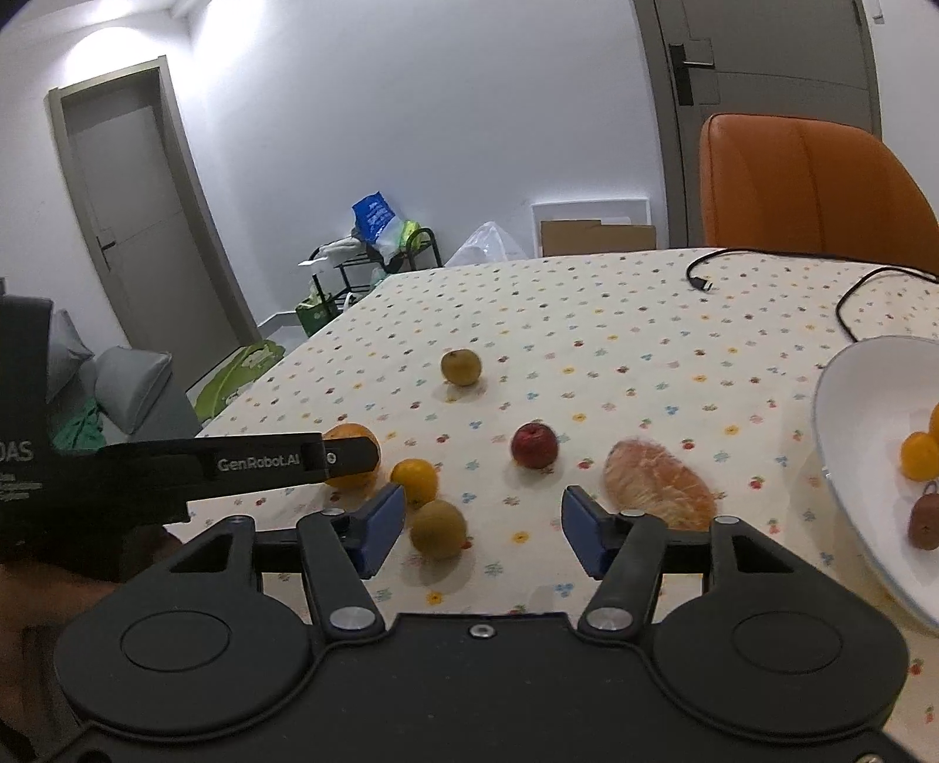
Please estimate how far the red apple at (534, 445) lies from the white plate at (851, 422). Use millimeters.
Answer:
Approximately 172 mm.
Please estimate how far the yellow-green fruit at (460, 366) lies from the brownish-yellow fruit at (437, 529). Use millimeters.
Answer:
Approximately 137 mm.
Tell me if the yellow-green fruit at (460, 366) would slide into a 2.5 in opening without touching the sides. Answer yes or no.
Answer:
Yes.
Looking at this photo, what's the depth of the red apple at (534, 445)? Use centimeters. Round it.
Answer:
Approximately 22 cm.
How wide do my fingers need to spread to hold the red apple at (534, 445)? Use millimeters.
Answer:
Approximately 25 mm.
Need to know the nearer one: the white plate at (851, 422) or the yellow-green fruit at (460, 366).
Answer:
The white plate.
